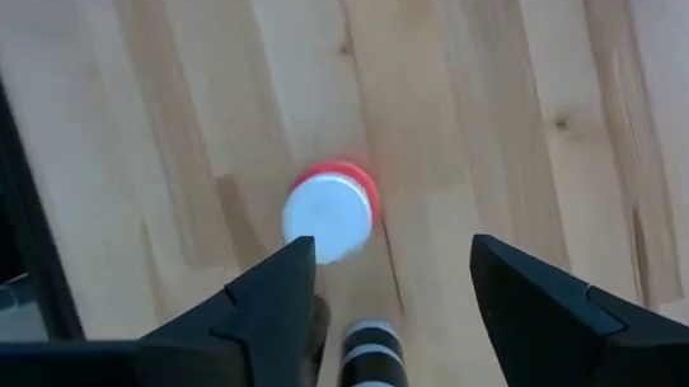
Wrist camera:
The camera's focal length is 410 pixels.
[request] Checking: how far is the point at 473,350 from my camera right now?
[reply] Roughly 22.7 centimeters.
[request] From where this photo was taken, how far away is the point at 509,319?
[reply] Roughly 8.5 centimeters.
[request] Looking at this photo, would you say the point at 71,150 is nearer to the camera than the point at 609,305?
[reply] No.
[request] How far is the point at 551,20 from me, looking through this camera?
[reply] Roughly 20.2 centimeters.
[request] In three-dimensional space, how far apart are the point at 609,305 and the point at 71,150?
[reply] Roughly 25.4 centimeters.
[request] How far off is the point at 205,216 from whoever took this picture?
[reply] Roughly 22.8 centimeters.
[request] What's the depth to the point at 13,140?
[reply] Roughly 22.9 centimeters.
